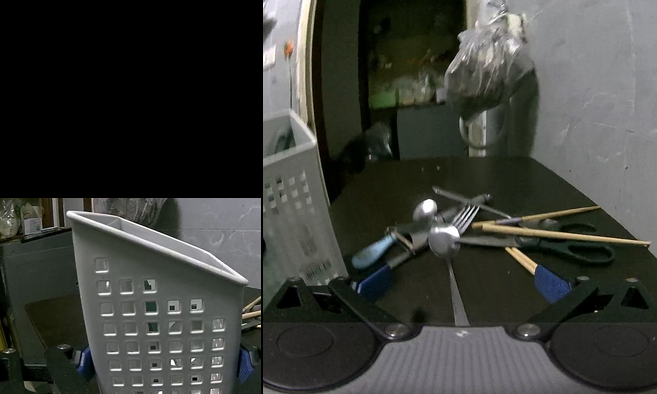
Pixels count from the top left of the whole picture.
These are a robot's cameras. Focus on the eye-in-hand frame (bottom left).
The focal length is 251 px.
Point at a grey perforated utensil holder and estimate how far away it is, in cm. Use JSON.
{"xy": [159, 313], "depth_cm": 10.8}
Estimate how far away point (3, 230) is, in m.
1.653
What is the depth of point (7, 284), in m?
1.002
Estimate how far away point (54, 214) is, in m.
1.834
